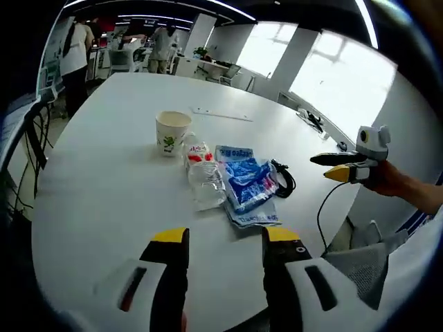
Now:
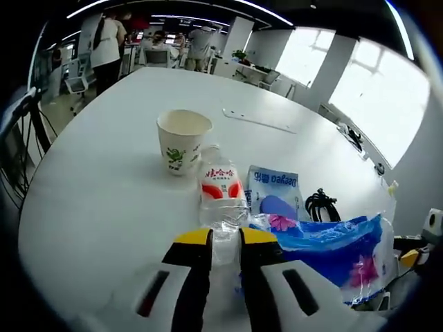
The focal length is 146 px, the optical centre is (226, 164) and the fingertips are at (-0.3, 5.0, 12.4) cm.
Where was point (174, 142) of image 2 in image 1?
[169, 131]
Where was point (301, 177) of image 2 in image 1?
[257, 152]
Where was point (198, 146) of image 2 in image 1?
[184, 134]
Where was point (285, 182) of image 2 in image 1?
[243, 155]
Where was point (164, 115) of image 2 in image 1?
[159, 114]
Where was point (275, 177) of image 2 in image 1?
[235, 152]
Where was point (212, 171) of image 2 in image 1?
[194, 148]
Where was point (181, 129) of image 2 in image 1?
[172, 123]
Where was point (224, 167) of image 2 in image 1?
[201, 146]
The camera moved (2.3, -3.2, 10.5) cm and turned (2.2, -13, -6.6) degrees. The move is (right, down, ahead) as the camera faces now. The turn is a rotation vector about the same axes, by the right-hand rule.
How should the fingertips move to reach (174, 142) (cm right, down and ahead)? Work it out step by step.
Match in image 1: (169, 131)
Lens distortion: small
With the camera's turn undone = (169, 131) rotated by (-2.2, 13, 6.6) degrees = (208, 134)
Disparity in x = 208 - 174 = 34 px
Pixels from centre = 208 - 226 = -18 px
Depth = (focal length * move right - pixels from centre * move ahead) / disparity = (146 * 2.3 - (-18) * 10.5) / 34 = (335.8 - (-189)) / 34 = 524.8 / 34 = 15.4 cm
Right of the camera ≈ -5.7 cm
Down from the camera ≈ -2.5 cm
Offset = (right, down, depth) - fingertips = (-5.7, -2.5, 15.4) - (-0.3, 5.0, 12.4) = (-5.4, -7.5, 3.0) cm
Between the fingers? no
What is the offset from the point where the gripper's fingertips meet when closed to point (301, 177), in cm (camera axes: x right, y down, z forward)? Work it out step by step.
Match in image 1: (257, 152)
Lens distortion: too large to triangulate
Depth ≈ 31.2 cm
Right of the camera ≈ 17.8 cm
Down from the camera ≈ 3.0 cm
Offset = (right, down, depth) - fingertips = (17.8, 3.0, 31.2) - (-0.3, 5.0, 12.4) = (18.1, -2.0, 18.8) cm
Between the fingers? no
